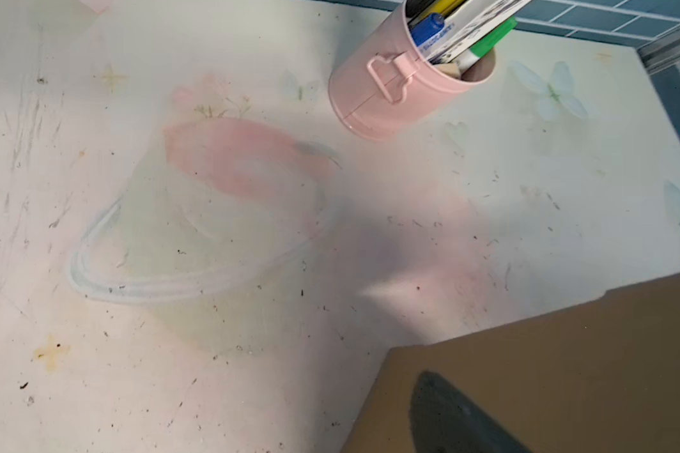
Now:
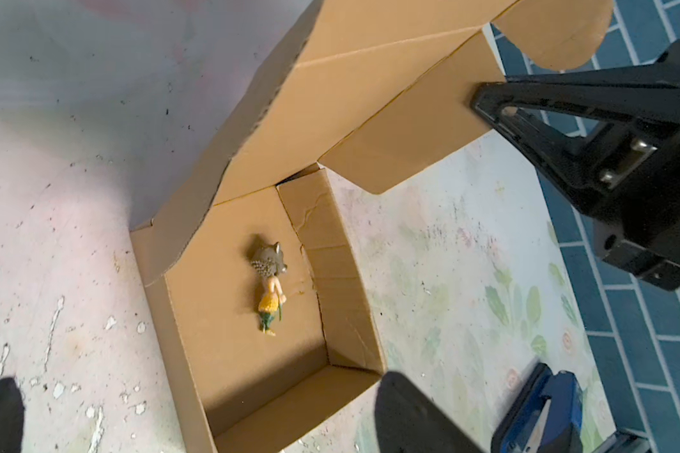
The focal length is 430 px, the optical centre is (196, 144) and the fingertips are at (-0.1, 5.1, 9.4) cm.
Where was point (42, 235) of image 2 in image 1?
[190, 434]
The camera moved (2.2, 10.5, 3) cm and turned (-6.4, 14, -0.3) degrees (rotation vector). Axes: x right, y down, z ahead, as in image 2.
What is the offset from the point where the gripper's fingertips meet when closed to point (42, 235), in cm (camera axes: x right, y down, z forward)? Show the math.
Same point in image 1: (190, 434)
Lens distortion: small, but non-square pixels can throw off triangulation
Depth ≈ 29.9 cm
Right of the camera ≈ -10.7 cm
Down from the camera ≈ 5.9 cm
Offset = (right, down, depth) − fingertips = (-10.7, 5.9, 29.9) − (-0.1, 5.1, 9.4) = (-10.6, 0.8, 20.5) cm
Would closing now pinch that exact spot? no
